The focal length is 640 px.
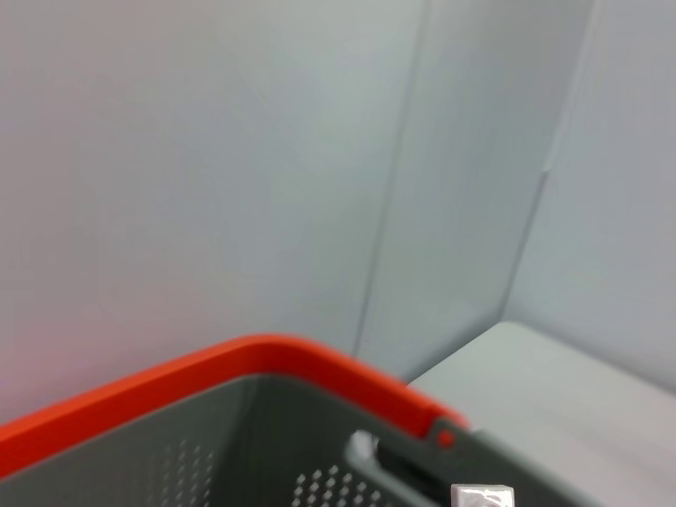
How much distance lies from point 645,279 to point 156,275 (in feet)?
2.146

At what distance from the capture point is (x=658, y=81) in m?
0.731

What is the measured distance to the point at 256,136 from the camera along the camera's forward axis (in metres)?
0.380

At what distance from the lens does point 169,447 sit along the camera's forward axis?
0.363m

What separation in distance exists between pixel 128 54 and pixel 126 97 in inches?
0.77

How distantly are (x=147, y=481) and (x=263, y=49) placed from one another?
0.814 ft

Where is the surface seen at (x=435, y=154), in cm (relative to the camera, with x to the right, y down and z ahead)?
(9.3, -9.1, 57.0)

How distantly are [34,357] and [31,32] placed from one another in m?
0.154

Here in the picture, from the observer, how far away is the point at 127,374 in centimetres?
37.0

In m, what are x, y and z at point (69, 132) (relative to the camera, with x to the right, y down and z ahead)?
(-0.115, -0.055, 0.286)

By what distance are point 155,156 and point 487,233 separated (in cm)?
50.0

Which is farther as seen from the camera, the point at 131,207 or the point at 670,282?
the point at 670,282

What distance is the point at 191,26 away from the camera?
0.316 m

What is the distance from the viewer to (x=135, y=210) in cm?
33.2

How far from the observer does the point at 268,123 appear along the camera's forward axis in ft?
1.263

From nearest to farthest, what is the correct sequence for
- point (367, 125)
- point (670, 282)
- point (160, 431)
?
point (160, 431) → point (367, 125) → point (670, 282)

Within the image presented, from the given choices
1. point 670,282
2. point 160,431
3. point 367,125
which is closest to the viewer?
point 160,431

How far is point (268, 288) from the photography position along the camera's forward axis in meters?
0.448

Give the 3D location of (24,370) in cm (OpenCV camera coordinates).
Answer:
(-14.9, 5.5, 31.7)

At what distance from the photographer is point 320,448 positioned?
0.399m

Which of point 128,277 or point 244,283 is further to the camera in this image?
point 244,283

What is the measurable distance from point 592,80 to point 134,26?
63.1cm

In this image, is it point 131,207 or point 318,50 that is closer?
point 131,207
